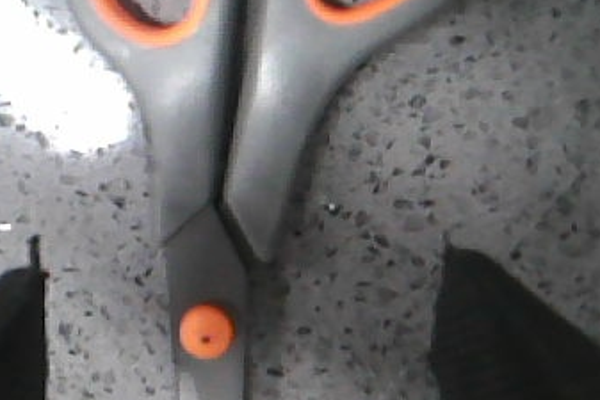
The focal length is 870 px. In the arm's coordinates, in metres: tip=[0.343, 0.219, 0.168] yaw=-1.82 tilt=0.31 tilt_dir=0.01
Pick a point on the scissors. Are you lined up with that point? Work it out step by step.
Scissors: at (232, 84)
Spot straight below the gripper: (268, 244)
Error right in the image ≈ -0.006 m
Error up in the image ≈ 0.031 m
Image right, in the arm's axes = (cos(yaw), sin(yaw)) = (cos(-1.82), sin(-1.82)) = (-0.247, -0.969)
Image up, in the arm's axes = (-sin(yaw), cos(yaw)) = (0.969, -0.247)
Move = error right × image right + error up × image up = -0.006 × (-0.247, -0.969) + 0.031 × (0.969, -0.247) = (0.032, -0.002) m
New position = tip + move = (0.343, 0.219) + (0.032, -0.002) = (0.375, 0.217) m
Distance to move = √(0.032² + (-0.002)²) = 0.032 m
Lined up (within 0.02 m)? 0.032 ≥ 0.02, so no
